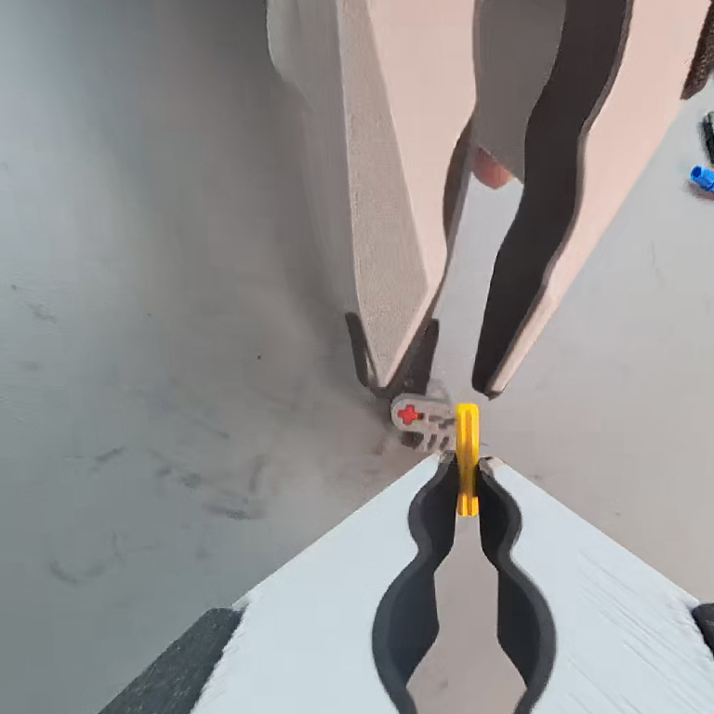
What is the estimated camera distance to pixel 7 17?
0.615 feet

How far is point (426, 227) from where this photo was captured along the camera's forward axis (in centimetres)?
13.2

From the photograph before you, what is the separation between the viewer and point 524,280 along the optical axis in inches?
5.77

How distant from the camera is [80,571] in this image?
0.147 m

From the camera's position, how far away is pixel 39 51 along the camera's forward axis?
0.613 feet

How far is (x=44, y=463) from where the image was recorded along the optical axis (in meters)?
0.153

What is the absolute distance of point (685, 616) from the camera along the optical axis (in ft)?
0.275
